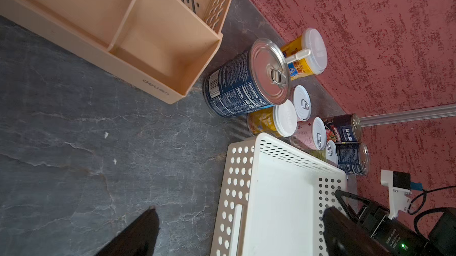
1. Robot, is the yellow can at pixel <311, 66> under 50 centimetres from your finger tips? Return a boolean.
True
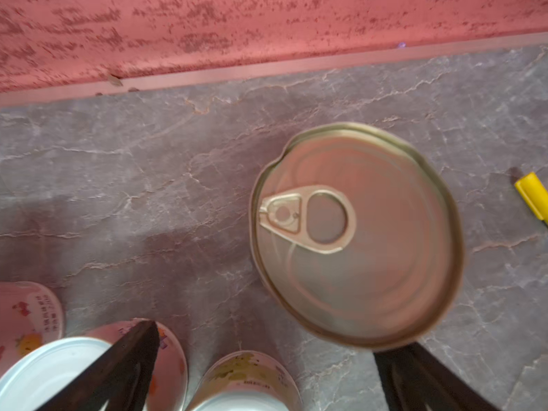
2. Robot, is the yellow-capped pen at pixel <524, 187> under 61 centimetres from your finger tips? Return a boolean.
True
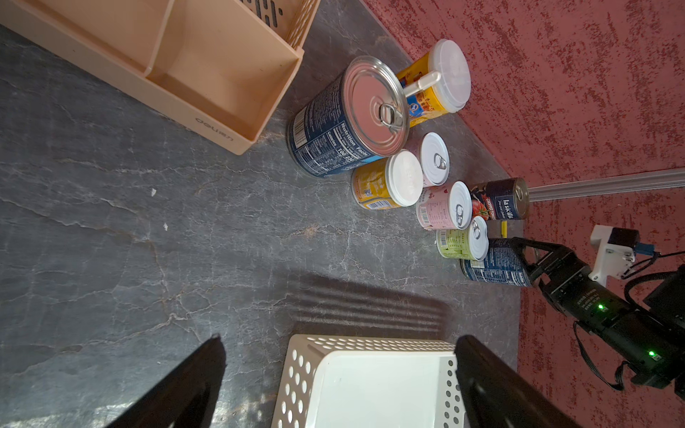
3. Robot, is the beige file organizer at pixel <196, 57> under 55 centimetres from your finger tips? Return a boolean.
True
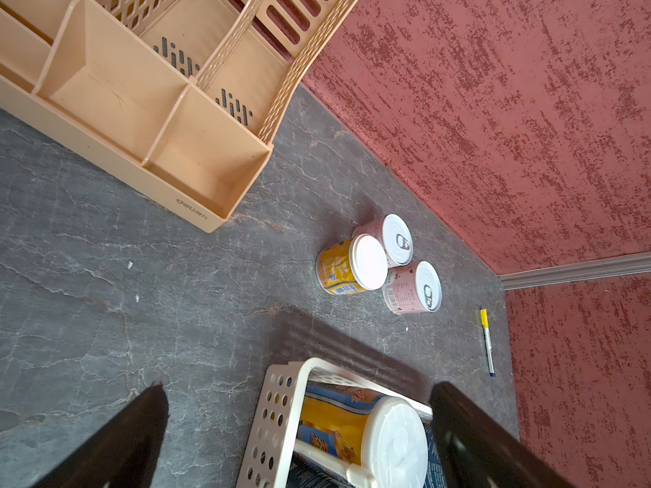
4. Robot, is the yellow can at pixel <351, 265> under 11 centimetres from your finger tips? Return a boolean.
False
